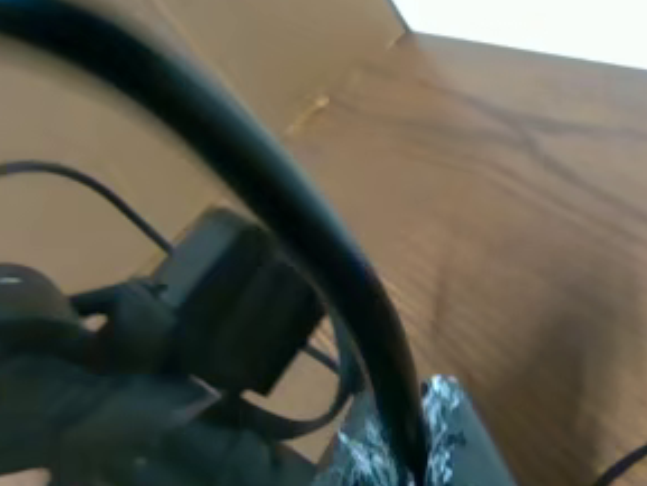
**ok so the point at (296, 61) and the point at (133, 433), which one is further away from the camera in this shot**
The point at (296, 61).

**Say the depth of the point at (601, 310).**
43.8 centimeters.

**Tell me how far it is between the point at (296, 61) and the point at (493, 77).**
25.2 centimeters.

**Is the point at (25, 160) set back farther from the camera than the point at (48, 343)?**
Yep.

